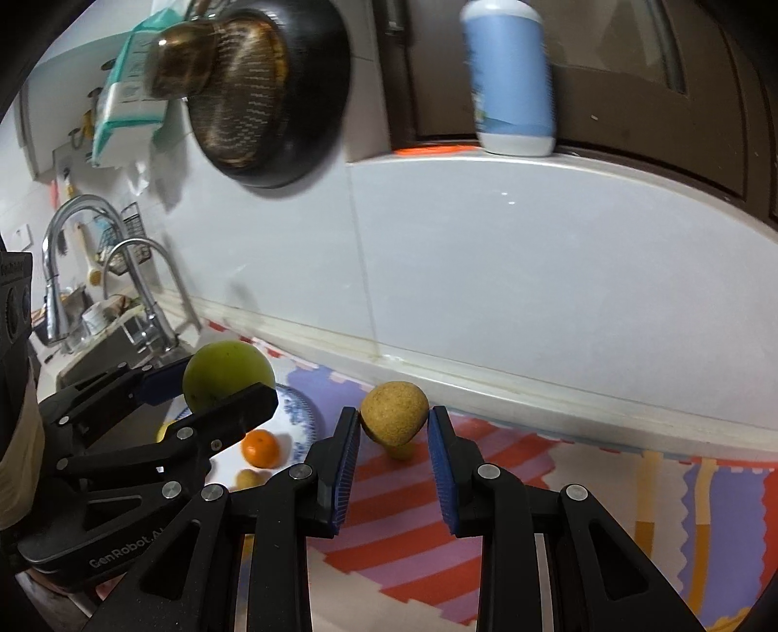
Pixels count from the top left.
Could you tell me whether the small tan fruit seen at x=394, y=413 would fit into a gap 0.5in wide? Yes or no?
no
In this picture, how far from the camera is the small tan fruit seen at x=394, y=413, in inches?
4.5in
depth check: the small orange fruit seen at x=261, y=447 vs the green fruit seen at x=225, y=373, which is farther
the small orange fruit
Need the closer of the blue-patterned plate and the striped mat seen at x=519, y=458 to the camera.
the striped mat
